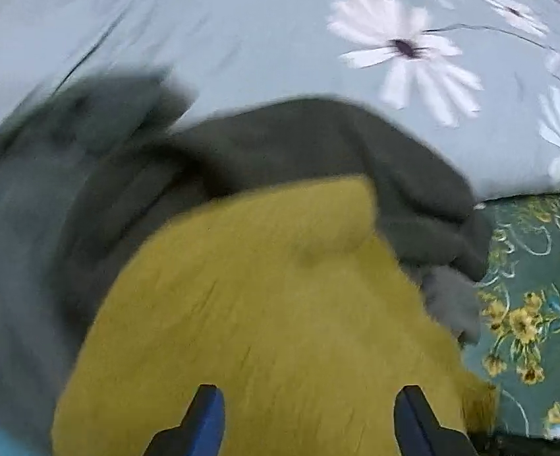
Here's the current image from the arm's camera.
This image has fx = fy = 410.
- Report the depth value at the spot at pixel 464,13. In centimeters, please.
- ~57.5 cm.
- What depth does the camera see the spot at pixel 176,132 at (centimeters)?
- ~30.9 cm.
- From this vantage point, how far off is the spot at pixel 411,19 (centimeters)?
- ~53.4 cm.
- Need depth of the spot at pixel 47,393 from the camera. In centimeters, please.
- ~27.6 cm.
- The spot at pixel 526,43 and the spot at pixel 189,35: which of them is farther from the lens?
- The spot at pixel 526,43.
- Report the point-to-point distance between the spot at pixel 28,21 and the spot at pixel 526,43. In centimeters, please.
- ~75.3 cm.
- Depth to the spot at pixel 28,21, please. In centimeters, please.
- ~36.5 cm.
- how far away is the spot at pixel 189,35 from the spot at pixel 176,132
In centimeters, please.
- ~21.2 cm.
